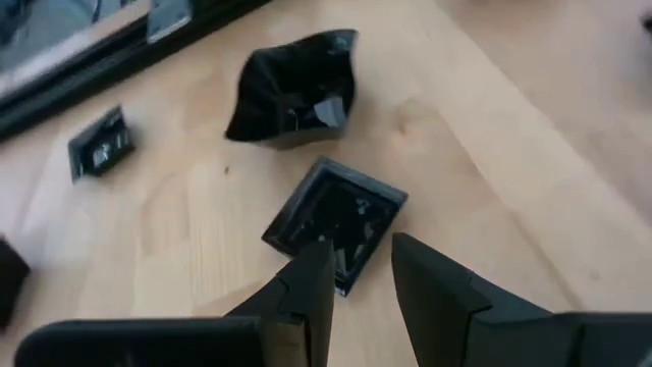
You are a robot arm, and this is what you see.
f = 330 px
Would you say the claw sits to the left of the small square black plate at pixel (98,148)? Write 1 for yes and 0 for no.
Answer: 0
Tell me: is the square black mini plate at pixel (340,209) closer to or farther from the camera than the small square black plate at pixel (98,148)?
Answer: closer
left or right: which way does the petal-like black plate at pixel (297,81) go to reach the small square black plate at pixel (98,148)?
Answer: left
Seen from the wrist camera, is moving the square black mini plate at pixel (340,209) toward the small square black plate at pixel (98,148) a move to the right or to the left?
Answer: left
